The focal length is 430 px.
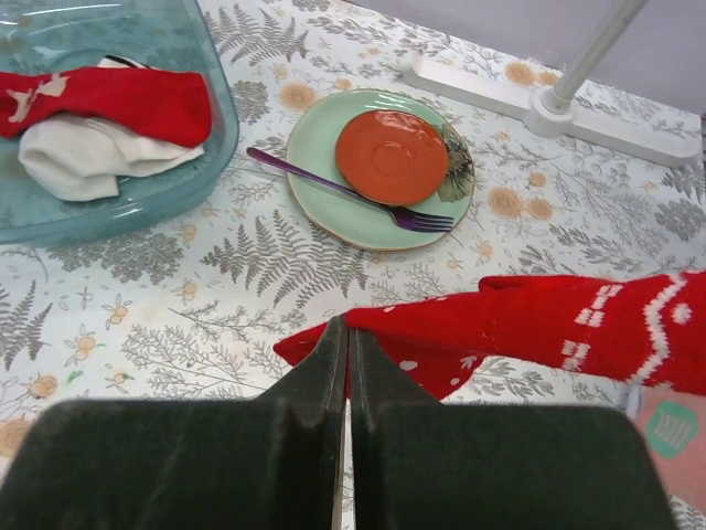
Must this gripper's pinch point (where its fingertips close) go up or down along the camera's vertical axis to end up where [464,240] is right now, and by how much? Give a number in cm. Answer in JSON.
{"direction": "up", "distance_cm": 5.0}

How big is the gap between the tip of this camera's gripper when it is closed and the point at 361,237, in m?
0.272

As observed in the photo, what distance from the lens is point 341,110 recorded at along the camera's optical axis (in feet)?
1.544

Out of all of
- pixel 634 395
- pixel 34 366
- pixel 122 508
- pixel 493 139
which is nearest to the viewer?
pixel 122 508

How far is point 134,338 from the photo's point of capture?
0.372 meters

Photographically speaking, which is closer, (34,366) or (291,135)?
(34,366)

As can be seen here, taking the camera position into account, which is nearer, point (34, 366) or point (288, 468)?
point (288, 468)

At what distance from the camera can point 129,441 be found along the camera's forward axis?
32 millimetres

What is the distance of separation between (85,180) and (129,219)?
10.8 centimetres

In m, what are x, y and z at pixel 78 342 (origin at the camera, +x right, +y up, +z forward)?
(-0.233, -0.062, 0.364)

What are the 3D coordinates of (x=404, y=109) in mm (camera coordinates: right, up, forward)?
(56, 177, 479)

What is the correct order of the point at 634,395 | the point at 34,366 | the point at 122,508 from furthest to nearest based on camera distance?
1. the point at 634,395
2. the point at 34,366
3. the point at 122,508

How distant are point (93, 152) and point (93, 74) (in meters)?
0.084

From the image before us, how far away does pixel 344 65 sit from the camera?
52.3 centimetres

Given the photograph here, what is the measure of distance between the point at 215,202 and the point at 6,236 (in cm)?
17.2

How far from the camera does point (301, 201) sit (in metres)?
0.419

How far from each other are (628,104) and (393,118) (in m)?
0.336

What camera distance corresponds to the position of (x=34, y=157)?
1.276 feet

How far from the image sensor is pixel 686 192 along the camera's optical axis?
519mm

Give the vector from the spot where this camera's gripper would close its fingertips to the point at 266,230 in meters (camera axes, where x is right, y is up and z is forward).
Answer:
(-0.084, 0.058, 0.277)

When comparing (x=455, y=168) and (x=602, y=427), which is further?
(x=455, y=168)

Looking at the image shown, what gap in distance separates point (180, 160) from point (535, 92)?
0.409 meters

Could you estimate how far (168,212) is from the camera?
1.254 ft

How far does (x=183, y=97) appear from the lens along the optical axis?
0.428 metres

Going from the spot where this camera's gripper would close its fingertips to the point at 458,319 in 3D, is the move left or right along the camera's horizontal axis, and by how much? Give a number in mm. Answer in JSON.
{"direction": "right", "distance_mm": 34}

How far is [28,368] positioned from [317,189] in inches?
11.59

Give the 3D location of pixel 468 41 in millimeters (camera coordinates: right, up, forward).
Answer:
(152, 302, 569)
